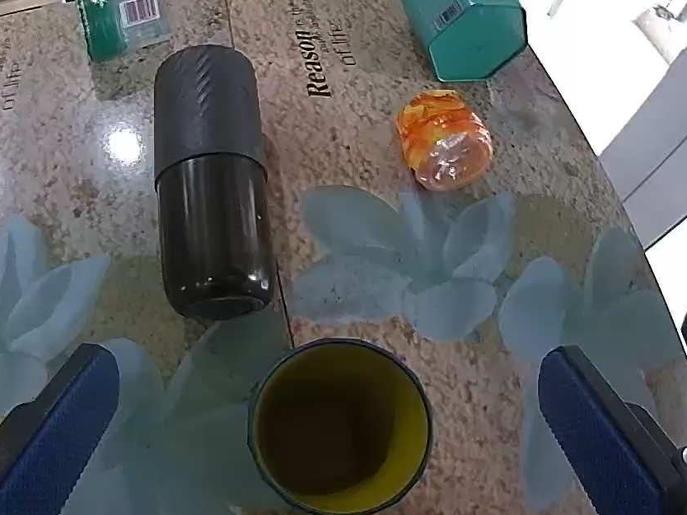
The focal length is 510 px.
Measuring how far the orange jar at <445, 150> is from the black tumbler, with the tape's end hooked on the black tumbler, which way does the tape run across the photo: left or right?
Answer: right
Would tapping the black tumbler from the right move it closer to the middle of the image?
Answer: no
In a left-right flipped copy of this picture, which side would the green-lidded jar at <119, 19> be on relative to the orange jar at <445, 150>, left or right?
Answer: right
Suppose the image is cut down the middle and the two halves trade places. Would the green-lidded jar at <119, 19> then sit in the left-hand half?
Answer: no
